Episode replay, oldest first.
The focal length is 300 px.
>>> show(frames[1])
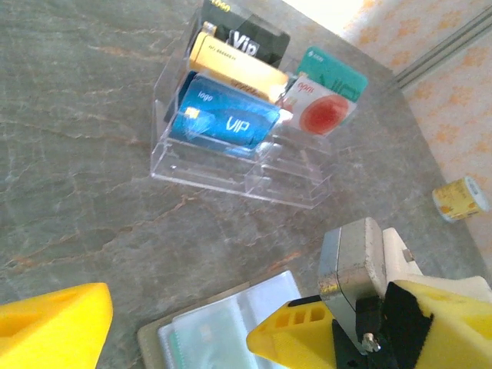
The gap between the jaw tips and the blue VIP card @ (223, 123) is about 191 mm.
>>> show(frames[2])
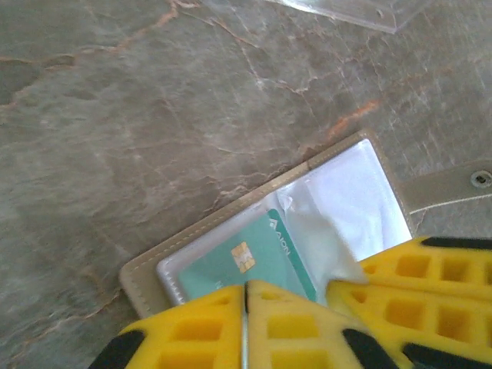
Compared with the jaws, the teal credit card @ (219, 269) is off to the left.
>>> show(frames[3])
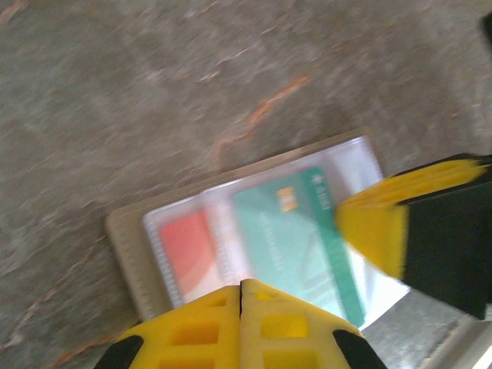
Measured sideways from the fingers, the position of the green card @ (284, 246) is 18 mm right.
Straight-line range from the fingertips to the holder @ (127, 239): 53 mm.
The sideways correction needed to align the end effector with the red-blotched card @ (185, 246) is 24 mm left.
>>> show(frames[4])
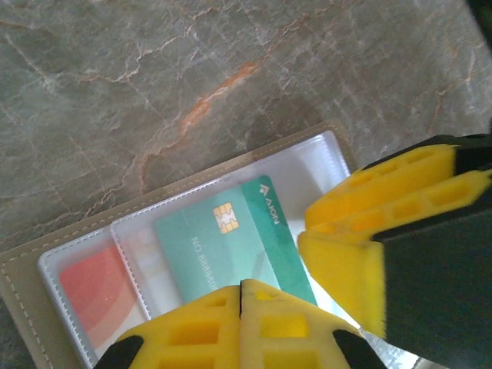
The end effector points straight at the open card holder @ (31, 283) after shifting 70 mm left and 1 mm up.
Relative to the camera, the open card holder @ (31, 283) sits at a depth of 97 mm.
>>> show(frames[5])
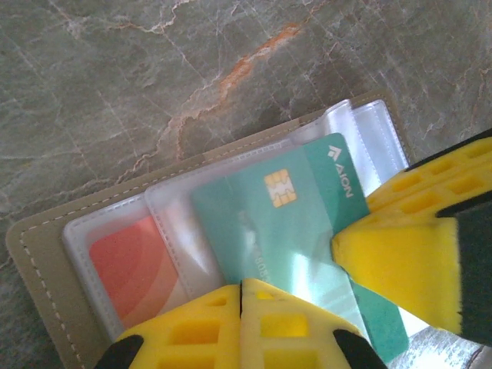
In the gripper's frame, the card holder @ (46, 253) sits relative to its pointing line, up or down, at 20 mm up.
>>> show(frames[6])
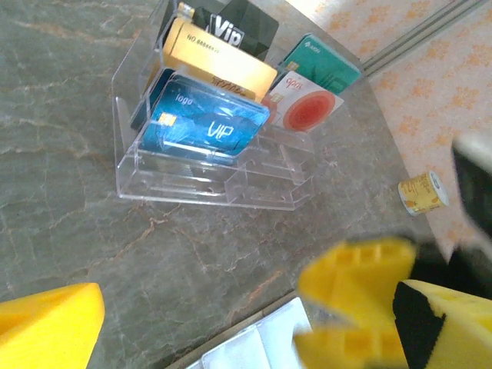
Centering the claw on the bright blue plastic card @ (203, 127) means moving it 31 mm left and 15 mm up.
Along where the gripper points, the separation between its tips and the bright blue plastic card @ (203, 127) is 143 mm.
